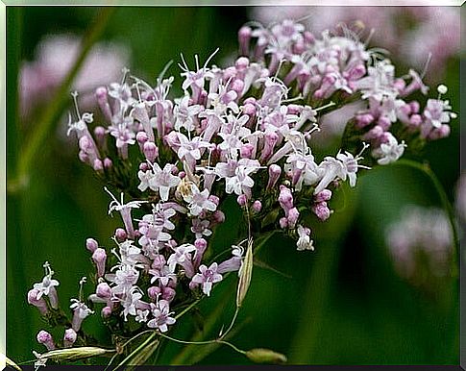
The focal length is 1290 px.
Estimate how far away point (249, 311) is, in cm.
25.6
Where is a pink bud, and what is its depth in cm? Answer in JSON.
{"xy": [103, 102], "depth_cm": 21.3}
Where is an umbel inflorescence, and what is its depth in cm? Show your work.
Pixel: (230, 159)
Edge pixels: (31, 300), (385, 58)
Span in the image = sqrt((385 - 31)^2 + (300 - 58)^2) = 429 px
True span: about 6.4 cm
Depth = focal length * true span / span in the image = 1290 * 6.4 / 429 = 19.2 cm
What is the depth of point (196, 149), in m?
0.19
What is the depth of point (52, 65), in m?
0.27
